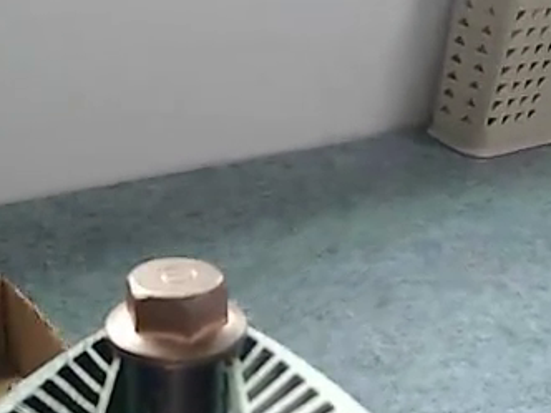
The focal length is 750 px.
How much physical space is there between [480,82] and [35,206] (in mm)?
386

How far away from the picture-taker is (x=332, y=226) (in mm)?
546

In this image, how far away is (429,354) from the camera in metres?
0.427

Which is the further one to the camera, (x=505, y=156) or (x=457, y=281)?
(x=505, y=156)

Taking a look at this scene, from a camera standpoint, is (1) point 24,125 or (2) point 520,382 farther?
(1) point 24,125

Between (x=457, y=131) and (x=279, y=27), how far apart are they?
0.206m

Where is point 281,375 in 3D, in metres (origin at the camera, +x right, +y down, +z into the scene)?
(0.001, 0.025, 0.111)

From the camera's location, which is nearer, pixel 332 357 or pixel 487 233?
pixel 332 357

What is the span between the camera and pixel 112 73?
1.707 ft

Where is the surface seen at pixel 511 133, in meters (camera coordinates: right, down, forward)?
(0.208, -0.064, 0.691)

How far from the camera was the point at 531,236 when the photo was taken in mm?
567

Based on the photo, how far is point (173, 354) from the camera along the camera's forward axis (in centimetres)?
11.5

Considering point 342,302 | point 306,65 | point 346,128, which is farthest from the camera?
point 346,128

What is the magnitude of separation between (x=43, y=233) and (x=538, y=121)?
17.90 inches

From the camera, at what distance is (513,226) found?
0.580m

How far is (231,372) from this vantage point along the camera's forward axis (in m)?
0.113

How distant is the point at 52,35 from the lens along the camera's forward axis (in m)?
0.482

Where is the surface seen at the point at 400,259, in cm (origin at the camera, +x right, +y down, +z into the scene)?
(8.4, 3.6, 51.5)

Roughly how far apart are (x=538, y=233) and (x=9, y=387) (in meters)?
0.395

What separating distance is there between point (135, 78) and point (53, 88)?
0.199 ft

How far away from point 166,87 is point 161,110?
18 mm

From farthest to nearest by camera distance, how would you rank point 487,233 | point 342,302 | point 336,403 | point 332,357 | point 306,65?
1. point 306,65
2. point 487,233
3. point 342,302
4. point 332,357
5. point 336,403

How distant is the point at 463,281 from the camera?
0.502m
